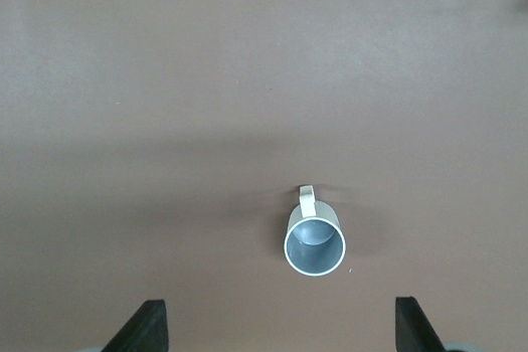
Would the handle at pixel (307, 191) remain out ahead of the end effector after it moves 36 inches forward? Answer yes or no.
No

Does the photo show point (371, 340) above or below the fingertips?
Below

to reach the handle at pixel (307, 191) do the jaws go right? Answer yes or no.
Yes

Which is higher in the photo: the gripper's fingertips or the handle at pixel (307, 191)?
The handle at pixel (307, 191)

